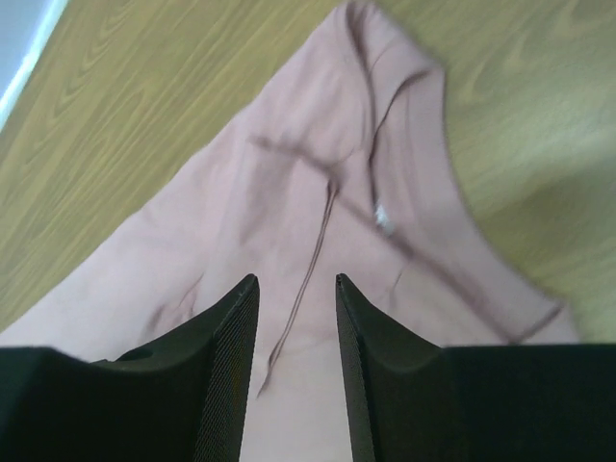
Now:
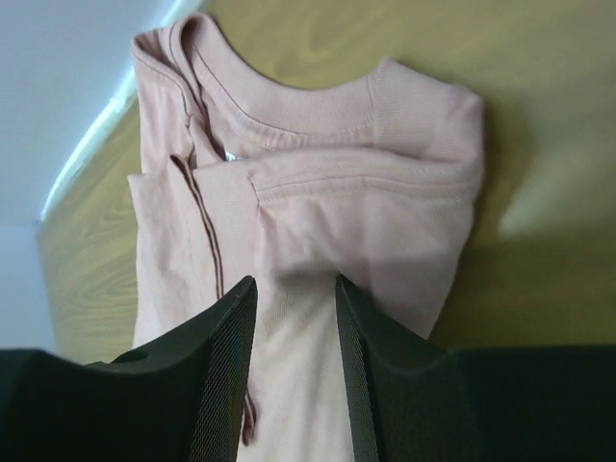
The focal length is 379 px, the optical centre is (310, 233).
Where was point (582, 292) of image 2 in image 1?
out of view
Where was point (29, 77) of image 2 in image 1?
out of view
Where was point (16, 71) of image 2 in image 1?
out of view
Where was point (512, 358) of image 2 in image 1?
on the gripper
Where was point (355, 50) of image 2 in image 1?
out of view
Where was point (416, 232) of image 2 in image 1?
out of view
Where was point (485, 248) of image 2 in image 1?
out of view
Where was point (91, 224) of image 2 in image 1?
[14, 180]
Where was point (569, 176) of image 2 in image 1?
out of view
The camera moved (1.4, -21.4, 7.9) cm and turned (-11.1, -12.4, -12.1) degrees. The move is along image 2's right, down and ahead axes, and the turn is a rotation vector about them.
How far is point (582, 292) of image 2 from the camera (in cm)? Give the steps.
Same point in image 1: out of view, so can't triangulate
Depth by eye ~ 9.2 cm
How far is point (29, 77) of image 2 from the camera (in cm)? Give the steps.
Same point in image 1: out of view, so can't triangulate
Depth by eye ~ 27.7 cm
